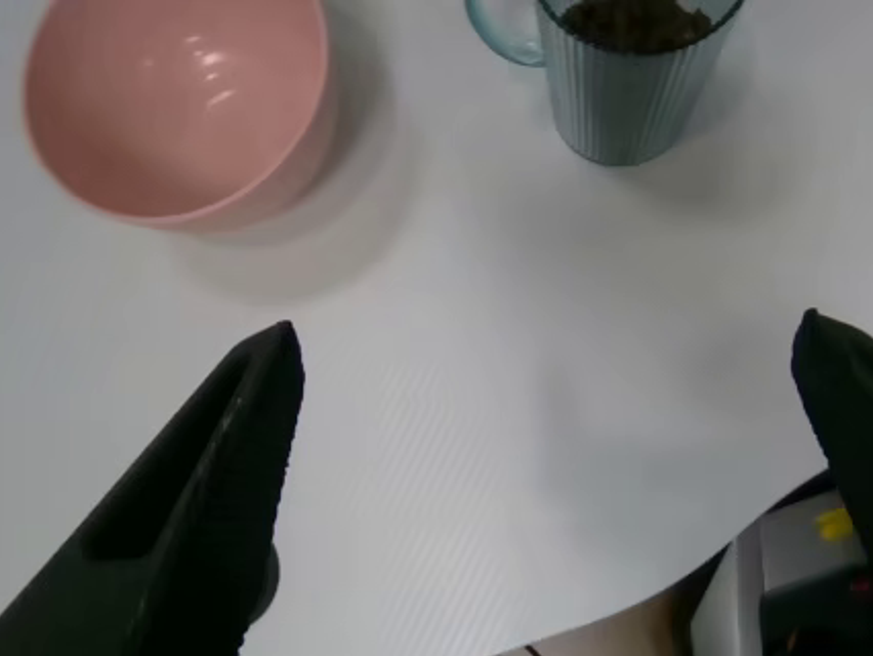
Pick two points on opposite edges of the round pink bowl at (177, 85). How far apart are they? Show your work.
Actual size ≈ 14.3 cm
Edges: (25, 114), (335, 114)
Apparent size = 335 - 25 = 310 px
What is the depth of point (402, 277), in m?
0.343
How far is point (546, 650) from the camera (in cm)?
30.7
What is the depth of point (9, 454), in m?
0.352
